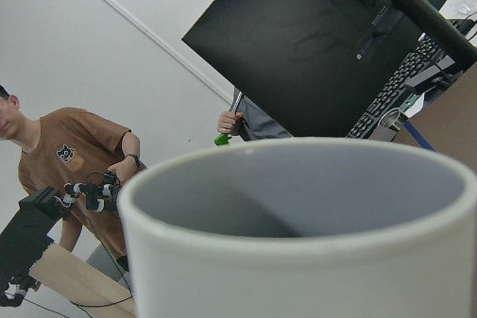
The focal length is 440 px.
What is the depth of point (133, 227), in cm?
9.4
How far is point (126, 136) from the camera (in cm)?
194.2
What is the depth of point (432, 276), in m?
0.089
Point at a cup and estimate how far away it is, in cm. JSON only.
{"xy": [298, 245], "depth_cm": 8.0}
